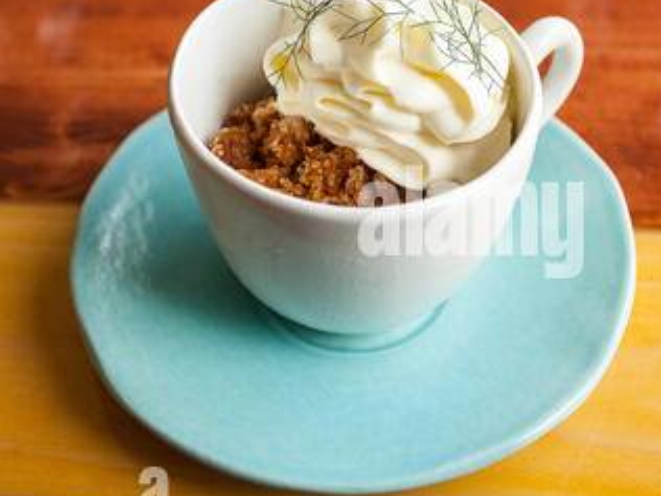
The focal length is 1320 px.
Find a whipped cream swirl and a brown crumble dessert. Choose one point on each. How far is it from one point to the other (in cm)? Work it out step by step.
Whipped cream swirl: pixel (400, 78), depth: about 33.7 cm
Brown crumble dessert: pixel (293, 158), depth: about 34.7 cm
Difference across the image: about 3.5 cm
Depth difference = 34.7 - 33.7 = 1.0 cm
Straight-line distance = sqrt(difference across the image^2 + depth difference^2) = sqrt(3.5^2 + 1.0^2) = 3.6 cm
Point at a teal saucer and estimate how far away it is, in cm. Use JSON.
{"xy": [327, 377], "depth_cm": 34.6}
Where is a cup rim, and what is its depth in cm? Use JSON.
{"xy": [327, 208], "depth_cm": 30.8}
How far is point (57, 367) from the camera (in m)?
0.355
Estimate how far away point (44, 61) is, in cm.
44.2
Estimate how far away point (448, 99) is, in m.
0.339
